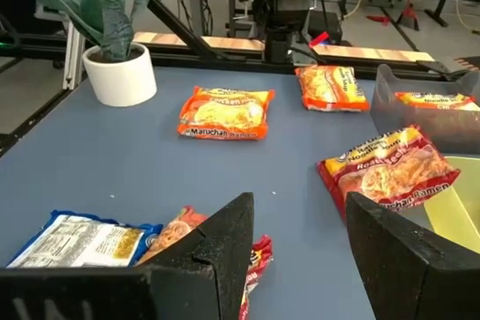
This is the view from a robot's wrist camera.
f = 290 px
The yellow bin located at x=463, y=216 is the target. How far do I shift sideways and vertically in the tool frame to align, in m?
It's 0.16 m to the right and 0.09 m down.
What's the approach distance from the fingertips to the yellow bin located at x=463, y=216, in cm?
Approximately 14 cm.
